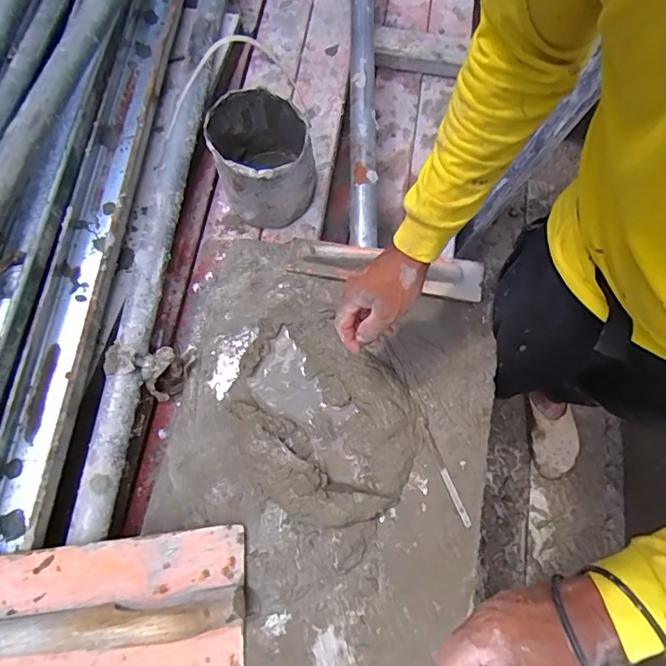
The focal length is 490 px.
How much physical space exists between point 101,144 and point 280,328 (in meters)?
0.440

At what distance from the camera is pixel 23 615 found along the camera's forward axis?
58.8 centimetres

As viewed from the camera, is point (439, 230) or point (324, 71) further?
point (324, 71)

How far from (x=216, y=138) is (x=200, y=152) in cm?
9.6

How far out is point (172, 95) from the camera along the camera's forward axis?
87.1cm

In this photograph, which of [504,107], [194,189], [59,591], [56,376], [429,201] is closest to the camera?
[504,107]

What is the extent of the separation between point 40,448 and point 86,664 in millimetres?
265

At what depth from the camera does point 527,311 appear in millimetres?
611

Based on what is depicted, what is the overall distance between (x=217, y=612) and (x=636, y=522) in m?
1.054

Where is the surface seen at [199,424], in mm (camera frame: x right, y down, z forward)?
(-199, 133, 747)

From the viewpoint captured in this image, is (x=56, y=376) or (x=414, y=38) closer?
(x=56, y=376)

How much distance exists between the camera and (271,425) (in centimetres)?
70.0

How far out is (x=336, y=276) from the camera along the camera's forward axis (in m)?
0.785

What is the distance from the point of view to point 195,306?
2.719ft

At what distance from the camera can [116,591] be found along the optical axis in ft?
2.053

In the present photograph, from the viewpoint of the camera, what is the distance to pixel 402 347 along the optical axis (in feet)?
2.416

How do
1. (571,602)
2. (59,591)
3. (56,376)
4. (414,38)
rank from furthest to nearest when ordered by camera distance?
(414,38) > (56,376) > (59,591) > (571,602)

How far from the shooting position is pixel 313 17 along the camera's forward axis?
3.260 feet

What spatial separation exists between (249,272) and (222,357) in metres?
0.149

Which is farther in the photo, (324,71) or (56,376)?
(324,71)

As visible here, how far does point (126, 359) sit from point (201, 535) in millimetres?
253

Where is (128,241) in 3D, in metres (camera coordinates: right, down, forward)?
(-0.342, -0.154, 0.807)

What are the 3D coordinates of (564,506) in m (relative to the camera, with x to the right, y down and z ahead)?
(0.552, 0.409, 1.223)
